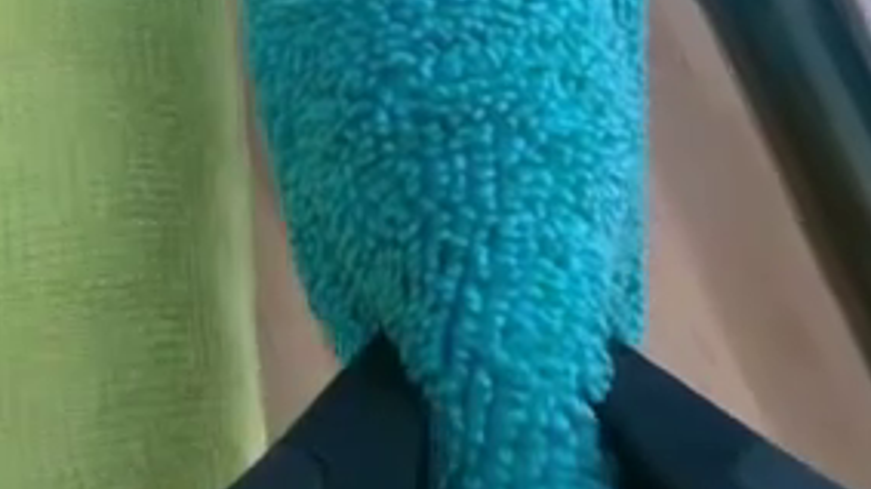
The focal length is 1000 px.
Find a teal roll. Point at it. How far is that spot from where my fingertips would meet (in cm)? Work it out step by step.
Where the fingertips would meet: at (486, 358), depth ≈ 10.9 cm
Teal roll: at (447, 93), depth ≈ 8.8 cm
Forward = object depth − fingertip depth = 8.8 − 10.9 = -2.1 cm
Right of the fingertips ≈ -0.5 cm
Down from the fingertips ≈ -2.7 cm
Distance = √(forward² + right² + down²) = √((-2.1)² + (-0.5)² + (-2.7)²) = 3.5 cm
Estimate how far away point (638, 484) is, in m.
0.072
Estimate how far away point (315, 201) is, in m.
0.092
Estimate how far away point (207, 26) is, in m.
0.141
